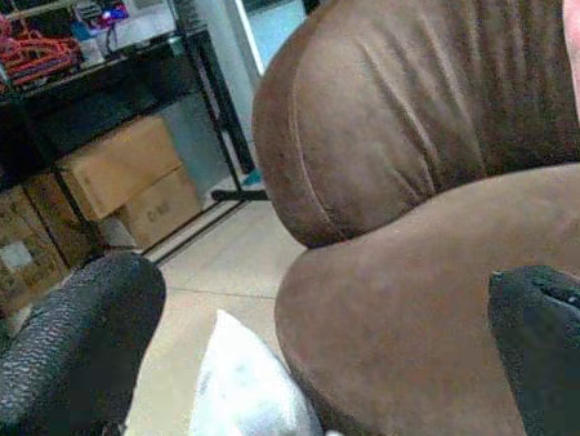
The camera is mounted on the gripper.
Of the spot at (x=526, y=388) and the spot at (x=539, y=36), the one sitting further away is the spot at (x=539, y=36).
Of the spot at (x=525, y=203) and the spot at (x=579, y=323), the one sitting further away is the spot at (x=525, y=203).
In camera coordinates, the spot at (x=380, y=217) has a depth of 74.9cm.
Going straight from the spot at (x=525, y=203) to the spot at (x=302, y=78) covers 32.6cm.
